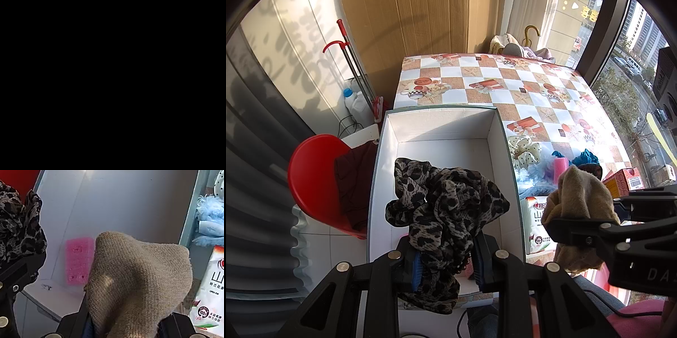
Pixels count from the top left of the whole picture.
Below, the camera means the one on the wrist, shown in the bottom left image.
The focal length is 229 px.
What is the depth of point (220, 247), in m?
0.229
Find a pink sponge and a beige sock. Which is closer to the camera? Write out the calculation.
Pink sponge: at (79, 260), depth ≈ 33.1 cm
Beige sock: at (135, 295), depth ≈ 8.7 cm
Comparison: 8.7 < 33.1
Closer: beige sock
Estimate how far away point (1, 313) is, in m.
0.108
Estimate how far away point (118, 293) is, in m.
0.091
